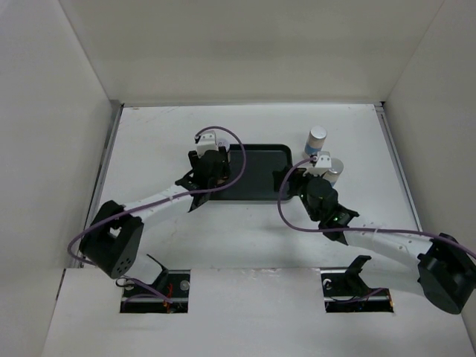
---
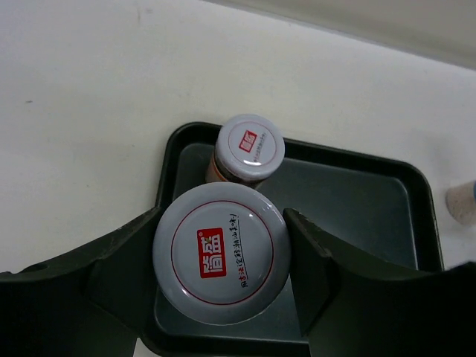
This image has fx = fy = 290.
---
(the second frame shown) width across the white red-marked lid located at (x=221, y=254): 59 mm
